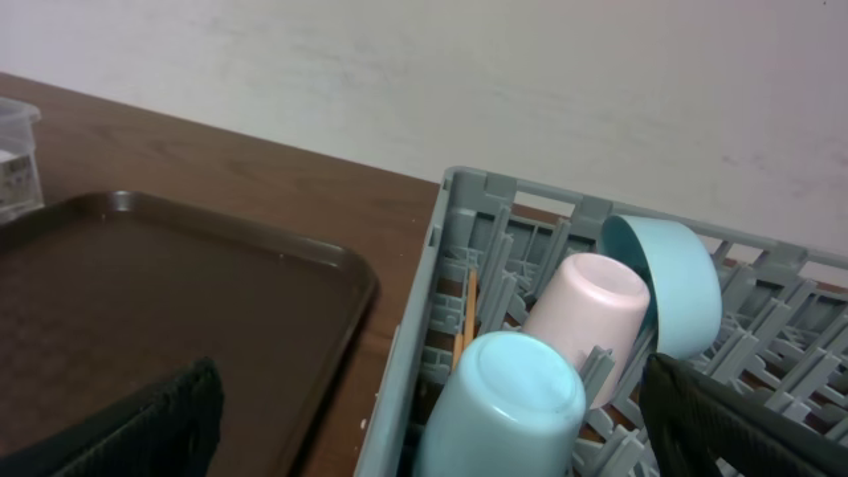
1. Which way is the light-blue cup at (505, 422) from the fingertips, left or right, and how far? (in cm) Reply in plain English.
The left-right offset of the light-blue cup at (505, 422) with respect to the end effector is 3.4cm to the right.
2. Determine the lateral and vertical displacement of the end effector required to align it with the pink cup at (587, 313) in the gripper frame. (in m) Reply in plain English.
In the gripper's frame, pointing the fingers straight at the pink cup at (587, 313) calls for a shift of 0.099m to the right and 0.077m down.
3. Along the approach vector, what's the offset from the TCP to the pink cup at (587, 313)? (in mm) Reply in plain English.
Projected onto the approach axis, the distance from the fingertips to the pink cup at (587, 313) comes to 143mm.
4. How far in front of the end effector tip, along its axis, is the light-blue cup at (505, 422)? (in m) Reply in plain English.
Only counting the approach direction, the light-blue cup at (505, 422) is forward of the fingertip plane by 0.052m.
